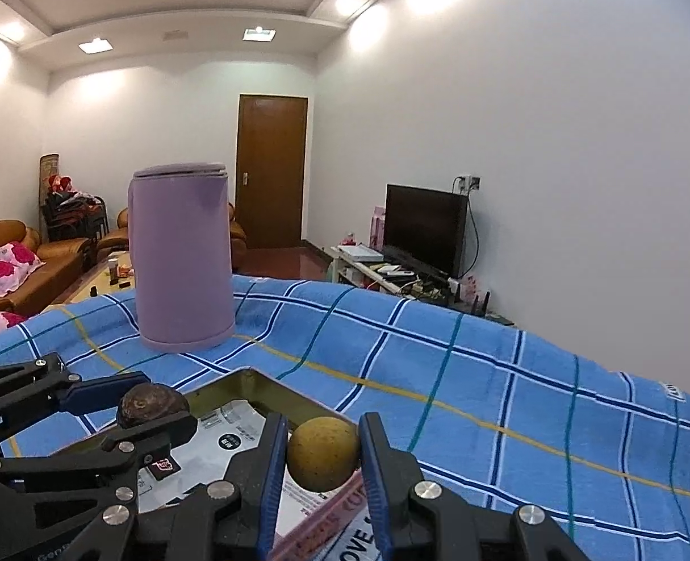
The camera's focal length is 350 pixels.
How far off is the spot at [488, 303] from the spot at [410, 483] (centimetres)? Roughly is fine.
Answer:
176
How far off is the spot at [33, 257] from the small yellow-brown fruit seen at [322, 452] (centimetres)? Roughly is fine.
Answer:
317
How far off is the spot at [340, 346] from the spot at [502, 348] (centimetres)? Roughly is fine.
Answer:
19
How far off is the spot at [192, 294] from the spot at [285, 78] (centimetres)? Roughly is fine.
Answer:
447
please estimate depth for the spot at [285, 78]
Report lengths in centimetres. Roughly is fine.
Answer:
393
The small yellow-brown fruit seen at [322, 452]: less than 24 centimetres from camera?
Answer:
yes
